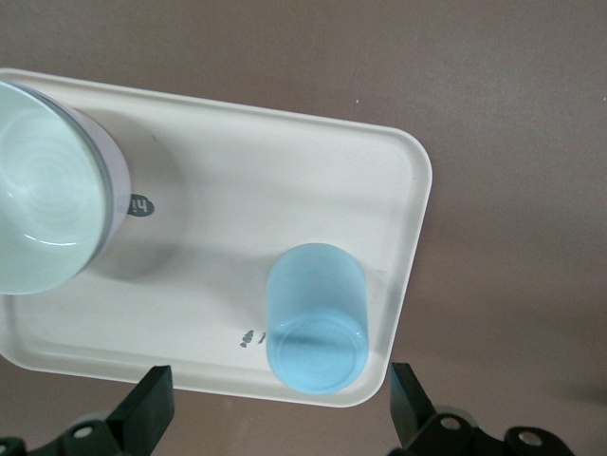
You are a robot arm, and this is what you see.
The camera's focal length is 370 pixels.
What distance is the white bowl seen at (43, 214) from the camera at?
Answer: about 24.1 centimetres
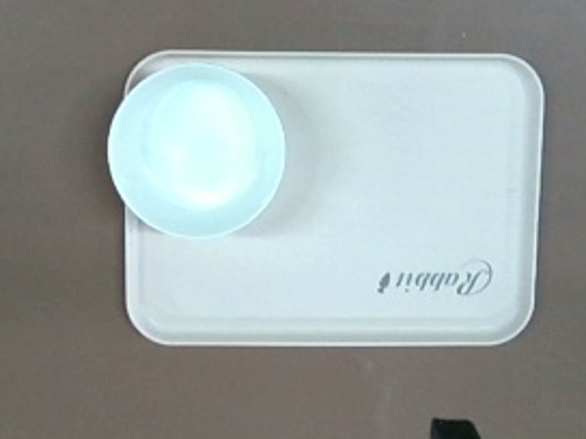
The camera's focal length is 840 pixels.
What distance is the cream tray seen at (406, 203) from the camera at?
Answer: about 63.1 centimetres
